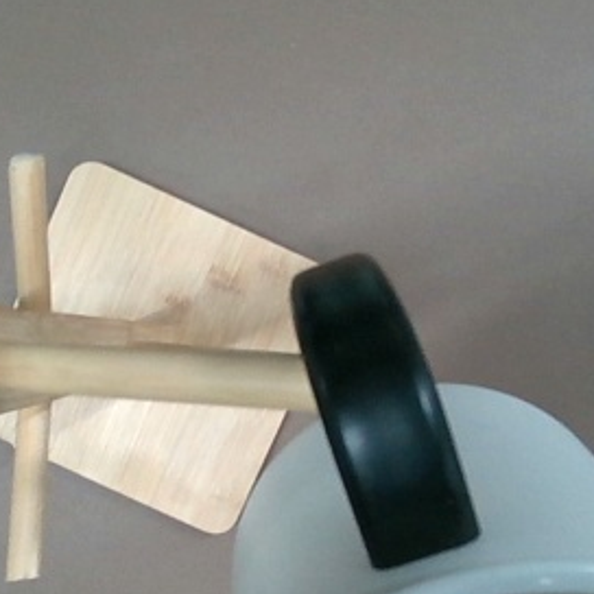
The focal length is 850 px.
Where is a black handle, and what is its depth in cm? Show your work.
Location: (383, 411)
Edges: (331, 262), (429, 557)
Apparent span = √((429 − 331)² + (557 − 262)²) = 311 px
True span ≈ 4.5 cm
Depth = focal length × true span / apparent span = 850 × 4.5 / 311 = 12.3 cm
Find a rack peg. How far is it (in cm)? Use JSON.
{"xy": [140, 372], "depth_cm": 15.7}
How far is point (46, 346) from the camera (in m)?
0.17
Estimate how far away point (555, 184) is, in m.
0.47
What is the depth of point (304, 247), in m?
0.47
